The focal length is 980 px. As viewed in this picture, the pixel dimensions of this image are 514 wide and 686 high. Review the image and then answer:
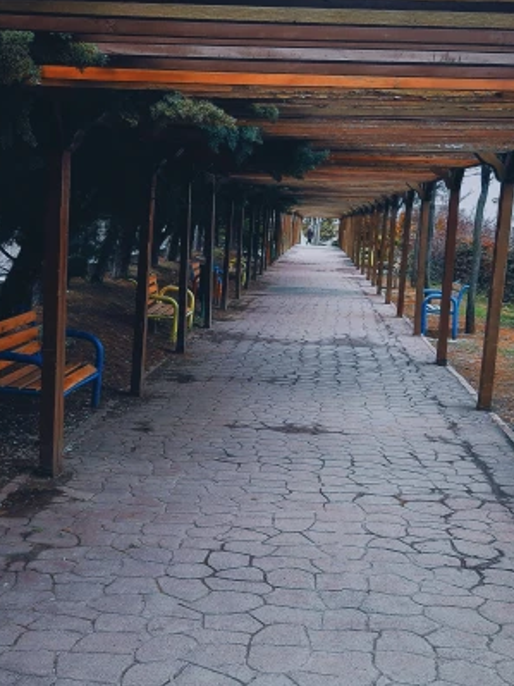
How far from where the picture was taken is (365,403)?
1118 cm

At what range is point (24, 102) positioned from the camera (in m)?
6.58

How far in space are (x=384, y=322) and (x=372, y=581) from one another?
15.0 m

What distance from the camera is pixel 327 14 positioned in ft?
13.8

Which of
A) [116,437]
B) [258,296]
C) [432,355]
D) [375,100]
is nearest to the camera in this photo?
[375,100]

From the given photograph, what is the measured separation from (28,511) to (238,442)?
111 inches

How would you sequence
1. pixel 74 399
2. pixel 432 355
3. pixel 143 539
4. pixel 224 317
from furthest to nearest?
pixel 224 317
pixel 432 355
pixel 74 399
pixel 143 539

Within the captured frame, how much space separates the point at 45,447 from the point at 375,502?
249 cm

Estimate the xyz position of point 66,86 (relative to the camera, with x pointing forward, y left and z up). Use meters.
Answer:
(6.46, 1.26, 1.68)

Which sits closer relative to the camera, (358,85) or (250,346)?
(358,85)

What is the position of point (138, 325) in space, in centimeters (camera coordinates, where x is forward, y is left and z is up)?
(1077, 131, 19)

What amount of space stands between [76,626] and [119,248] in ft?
53.3

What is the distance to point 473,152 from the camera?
445 inches

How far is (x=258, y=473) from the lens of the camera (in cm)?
776

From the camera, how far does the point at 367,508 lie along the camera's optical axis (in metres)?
6.91

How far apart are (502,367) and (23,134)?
9767 millimetres

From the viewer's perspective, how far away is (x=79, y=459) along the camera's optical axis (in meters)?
7.88

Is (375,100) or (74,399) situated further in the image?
(74,399)

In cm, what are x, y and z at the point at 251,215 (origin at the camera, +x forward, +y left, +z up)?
(3078, 17, 396)

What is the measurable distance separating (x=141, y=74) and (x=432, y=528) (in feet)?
11.4

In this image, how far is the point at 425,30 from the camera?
178 inches

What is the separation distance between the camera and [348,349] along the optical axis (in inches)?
621

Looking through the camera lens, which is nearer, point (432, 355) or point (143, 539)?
point (143, 539)
